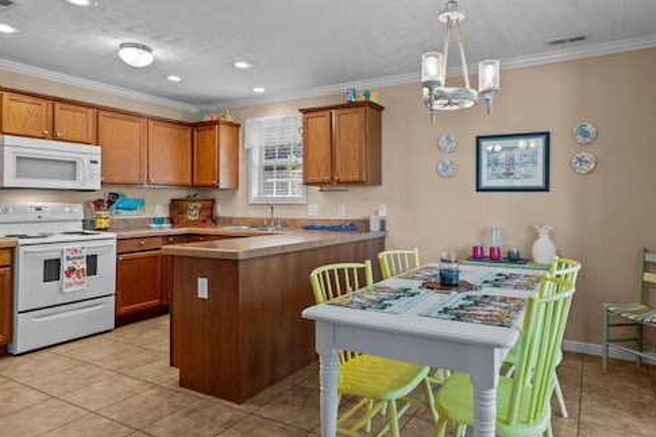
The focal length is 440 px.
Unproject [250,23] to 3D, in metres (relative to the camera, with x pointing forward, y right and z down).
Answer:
(3.14, -0.54, -1.38)

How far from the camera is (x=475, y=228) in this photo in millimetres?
3946

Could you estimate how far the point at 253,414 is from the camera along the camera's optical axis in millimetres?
2657

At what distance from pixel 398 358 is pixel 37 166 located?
3861 millimetres

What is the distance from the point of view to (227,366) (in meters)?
2.86

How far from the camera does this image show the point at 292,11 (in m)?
2.92

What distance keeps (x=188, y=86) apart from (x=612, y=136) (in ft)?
13.6

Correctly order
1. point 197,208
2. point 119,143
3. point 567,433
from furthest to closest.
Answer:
point 197,208 > point 119,143 > point 567,433

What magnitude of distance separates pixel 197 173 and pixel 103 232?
1.34m

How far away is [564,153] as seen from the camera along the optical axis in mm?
3517

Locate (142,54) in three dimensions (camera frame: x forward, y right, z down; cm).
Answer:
(348, -142, -126)

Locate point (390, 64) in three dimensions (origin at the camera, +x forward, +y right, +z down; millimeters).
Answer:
(3947, 574, -1406)

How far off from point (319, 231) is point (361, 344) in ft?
9.50

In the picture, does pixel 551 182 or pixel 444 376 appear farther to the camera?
pixel 551 182

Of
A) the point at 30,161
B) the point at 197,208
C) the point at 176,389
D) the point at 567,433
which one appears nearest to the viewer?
the point at 567,433

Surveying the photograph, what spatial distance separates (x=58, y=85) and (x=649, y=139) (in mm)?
5343

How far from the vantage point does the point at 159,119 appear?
203 inches

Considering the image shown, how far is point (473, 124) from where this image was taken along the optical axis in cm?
392

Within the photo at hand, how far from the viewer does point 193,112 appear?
5.90 metres

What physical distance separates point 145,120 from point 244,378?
336cm

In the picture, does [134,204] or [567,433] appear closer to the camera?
[567,433]

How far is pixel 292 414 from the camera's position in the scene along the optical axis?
264 centimetres

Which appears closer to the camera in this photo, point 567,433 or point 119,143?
point 567,433
